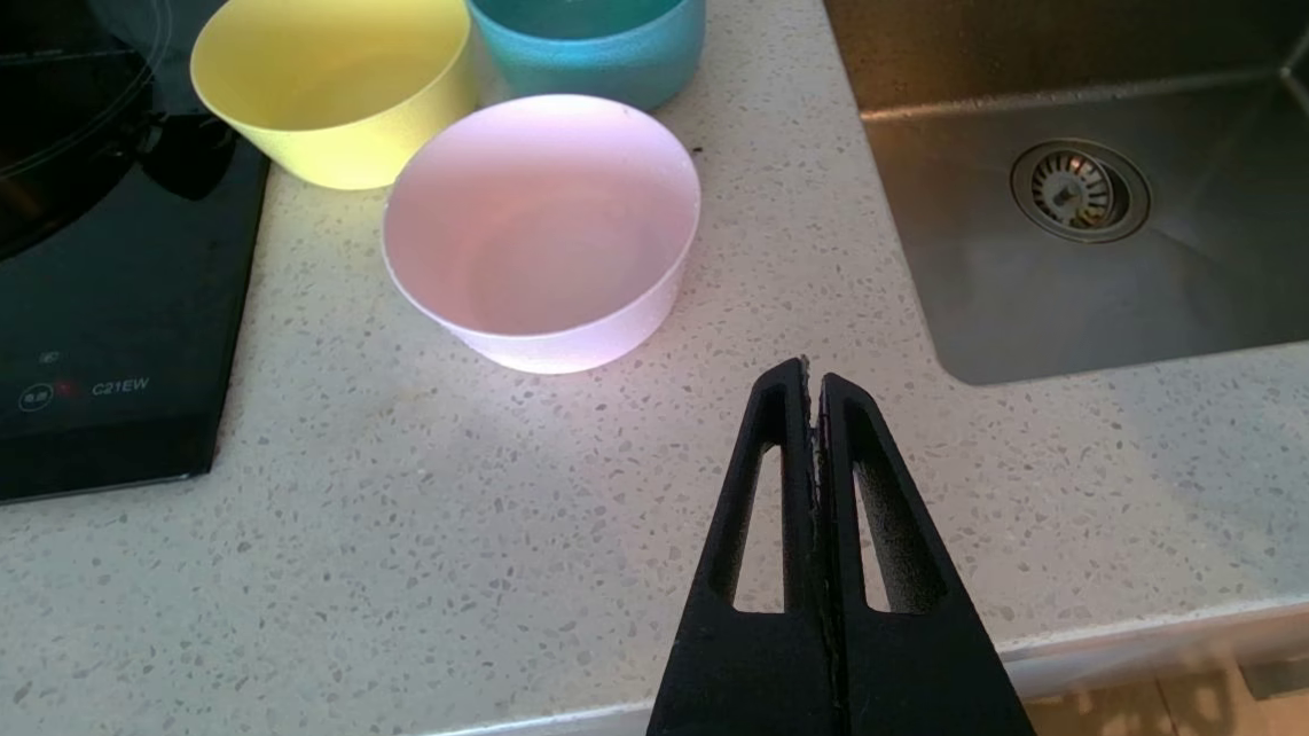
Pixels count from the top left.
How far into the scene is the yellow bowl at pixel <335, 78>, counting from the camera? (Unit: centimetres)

36.4 cm

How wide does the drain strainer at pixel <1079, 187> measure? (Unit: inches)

4.6 in

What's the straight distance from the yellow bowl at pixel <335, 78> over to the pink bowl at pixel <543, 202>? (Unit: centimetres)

14.2 cm

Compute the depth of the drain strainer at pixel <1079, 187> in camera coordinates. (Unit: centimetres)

65.3 cm

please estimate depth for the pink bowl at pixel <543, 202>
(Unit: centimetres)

32.1 cm

